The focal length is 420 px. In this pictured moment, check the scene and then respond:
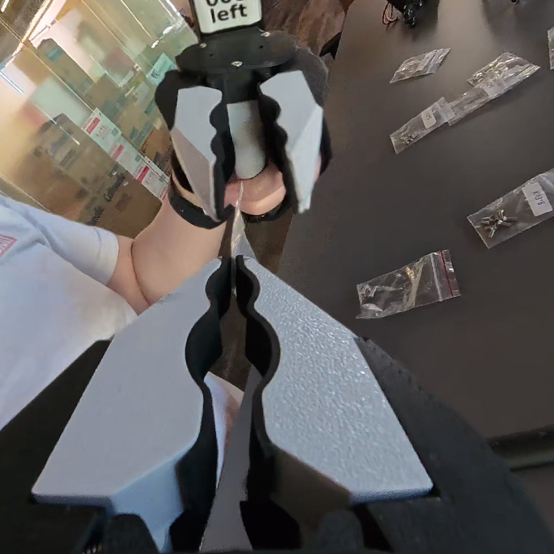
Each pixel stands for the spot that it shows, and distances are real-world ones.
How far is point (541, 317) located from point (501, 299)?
2.5 cm

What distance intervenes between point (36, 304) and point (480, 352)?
32.4 cm

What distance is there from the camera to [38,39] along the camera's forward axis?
270.7 centimetres

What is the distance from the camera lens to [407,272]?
13.19 inches

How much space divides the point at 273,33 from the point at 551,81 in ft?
0.821

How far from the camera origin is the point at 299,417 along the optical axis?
0.250ft

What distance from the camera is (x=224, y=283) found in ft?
0.405

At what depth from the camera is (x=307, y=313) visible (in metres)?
0.105

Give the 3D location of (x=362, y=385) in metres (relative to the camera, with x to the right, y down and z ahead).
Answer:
(0.017, 0.022, 0.084)

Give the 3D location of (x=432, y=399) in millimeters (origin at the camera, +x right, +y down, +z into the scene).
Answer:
(30, 24, 82)

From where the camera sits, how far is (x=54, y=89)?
2701 mm

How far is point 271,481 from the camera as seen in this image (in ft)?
0.232

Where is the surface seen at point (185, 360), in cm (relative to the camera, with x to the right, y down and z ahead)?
(-2.0, 1.9, 8.8)

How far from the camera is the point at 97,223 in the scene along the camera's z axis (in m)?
2.682

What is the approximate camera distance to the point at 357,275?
14.48 inches
